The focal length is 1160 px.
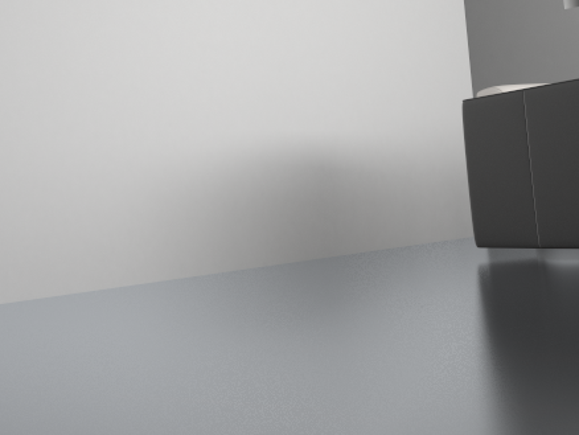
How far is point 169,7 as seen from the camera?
5065 millimetres

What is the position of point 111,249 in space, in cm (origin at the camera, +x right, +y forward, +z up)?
(-72, 475, -13)

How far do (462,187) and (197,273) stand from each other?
7.59 ft

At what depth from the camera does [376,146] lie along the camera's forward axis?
6252mm

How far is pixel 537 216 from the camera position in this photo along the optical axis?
14.7ft

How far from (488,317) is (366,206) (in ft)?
11.2

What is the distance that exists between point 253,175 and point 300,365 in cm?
328

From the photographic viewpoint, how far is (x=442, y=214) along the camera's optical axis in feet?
22.1

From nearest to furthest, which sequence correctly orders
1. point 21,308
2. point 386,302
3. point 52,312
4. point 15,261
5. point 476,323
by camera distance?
point 476,323 < point 386,302 < point 52,312 < point 21,308 < point 15,261

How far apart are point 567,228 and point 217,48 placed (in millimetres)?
1842

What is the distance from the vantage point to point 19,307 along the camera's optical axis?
4.09 metres

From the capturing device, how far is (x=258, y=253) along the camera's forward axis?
5457 mm

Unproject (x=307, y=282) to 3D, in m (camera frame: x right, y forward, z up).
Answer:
(0.06, 4.30, -0.23)

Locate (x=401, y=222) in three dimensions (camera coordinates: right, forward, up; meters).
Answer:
(0.60, 6.40, -0.02)

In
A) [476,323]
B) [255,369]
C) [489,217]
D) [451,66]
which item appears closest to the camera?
[255,369]

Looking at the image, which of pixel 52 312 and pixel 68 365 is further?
pixel 52 312

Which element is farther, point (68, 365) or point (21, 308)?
point (21, 308)

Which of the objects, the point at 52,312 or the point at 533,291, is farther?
the point at 52,312

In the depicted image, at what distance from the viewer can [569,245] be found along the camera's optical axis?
4353mm

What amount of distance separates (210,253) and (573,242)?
5.37 feet

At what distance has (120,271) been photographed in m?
4.78

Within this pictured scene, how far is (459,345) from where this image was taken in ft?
7.65

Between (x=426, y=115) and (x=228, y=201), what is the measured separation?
1.79 metres
